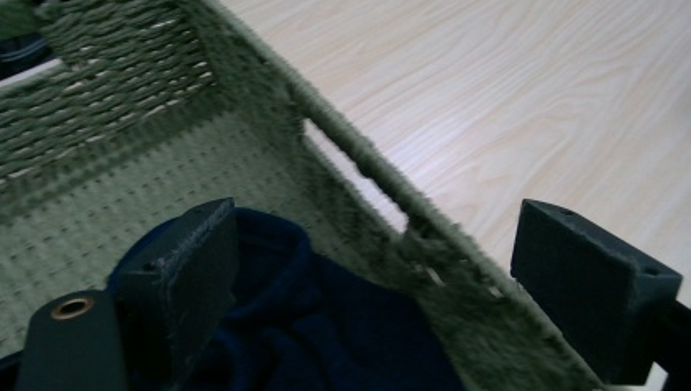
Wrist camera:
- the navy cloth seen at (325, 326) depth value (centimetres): 18.9
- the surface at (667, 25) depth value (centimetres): 38.4
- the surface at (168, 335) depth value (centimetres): 6.4
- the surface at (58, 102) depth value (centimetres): 24.0
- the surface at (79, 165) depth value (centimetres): 26.7
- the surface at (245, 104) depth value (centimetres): 25.5
